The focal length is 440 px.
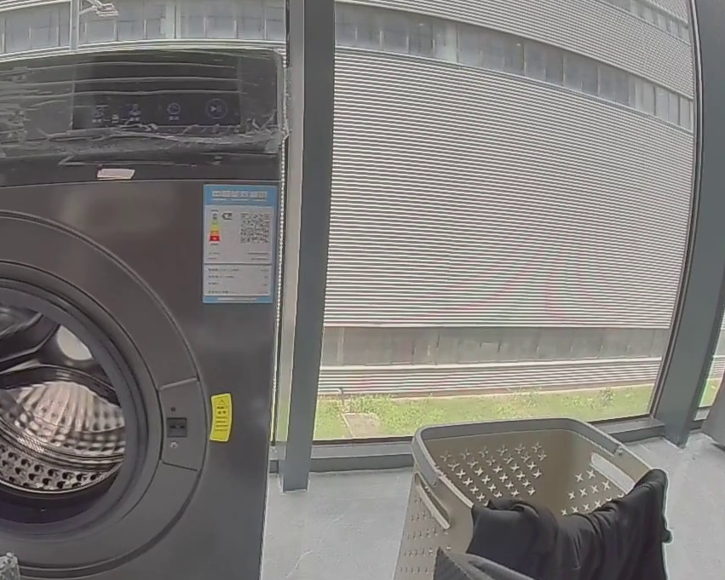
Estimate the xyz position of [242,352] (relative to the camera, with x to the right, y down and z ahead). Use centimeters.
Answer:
(-11.3, 5.9, 40.9)

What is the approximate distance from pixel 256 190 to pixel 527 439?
0.690 meters

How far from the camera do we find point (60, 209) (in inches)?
12.78

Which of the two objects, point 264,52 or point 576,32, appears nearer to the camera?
point 264,52

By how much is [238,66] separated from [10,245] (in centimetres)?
26.6

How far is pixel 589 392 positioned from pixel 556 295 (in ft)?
1.365

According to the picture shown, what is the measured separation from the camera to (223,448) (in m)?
0.422

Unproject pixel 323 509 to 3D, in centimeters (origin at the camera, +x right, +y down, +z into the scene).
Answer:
(-7.2, 52.3, 98.8)

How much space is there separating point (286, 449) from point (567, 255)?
3.286 feet

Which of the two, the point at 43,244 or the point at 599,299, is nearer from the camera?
the point at 43,244

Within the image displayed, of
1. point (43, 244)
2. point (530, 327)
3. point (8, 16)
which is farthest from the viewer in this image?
point (530, 327)

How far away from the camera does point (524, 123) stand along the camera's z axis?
48.40 inches

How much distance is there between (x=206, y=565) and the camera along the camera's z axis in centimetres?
44.6

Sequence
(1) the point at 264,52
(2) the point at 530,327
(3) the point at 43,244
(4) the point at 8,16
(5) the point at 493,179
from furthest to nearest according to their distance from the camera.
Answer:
(2) the point at 530,327
(5) the point at 493,179
(4) the point at 8,16
(1) the point at 264,52
(3) the point at 43,244

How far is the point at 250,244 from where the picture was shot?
39.2cm

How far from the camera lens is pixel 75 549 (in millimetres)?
389

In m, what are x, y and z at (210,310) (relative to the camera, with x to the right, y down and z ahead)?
(-0.139, 0.018, 0.391)

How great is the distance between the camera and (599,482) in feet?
2.472

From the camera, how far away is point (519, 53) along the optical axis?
3.874 ft

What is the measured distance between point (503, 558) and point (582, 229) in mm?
1124

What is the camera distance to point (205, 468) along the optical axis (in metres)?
0.420

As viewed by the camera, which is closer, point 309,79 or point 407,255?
point 309,79

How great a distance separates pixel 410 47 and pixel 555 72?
0.464 m
